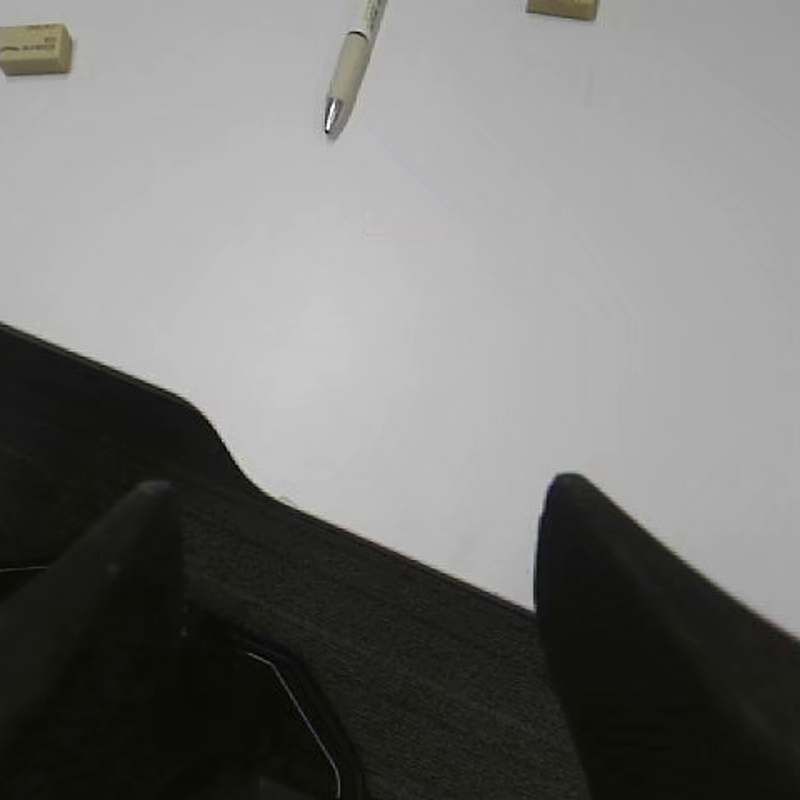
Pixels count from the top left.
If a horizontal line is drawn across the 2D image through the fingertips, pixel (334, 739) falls below it.
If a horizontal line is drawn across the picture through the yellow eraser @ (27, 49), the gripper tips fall below it.
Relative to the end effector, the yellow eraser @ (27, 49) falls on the left.
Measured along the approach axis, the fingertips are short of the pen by 31.7 cm.
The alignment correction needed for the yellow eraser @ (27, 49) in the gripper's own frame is 15.4 cm to the left and 4.9 cm up.
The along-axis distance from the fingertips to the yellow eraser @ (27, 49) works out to 32.8 cm.
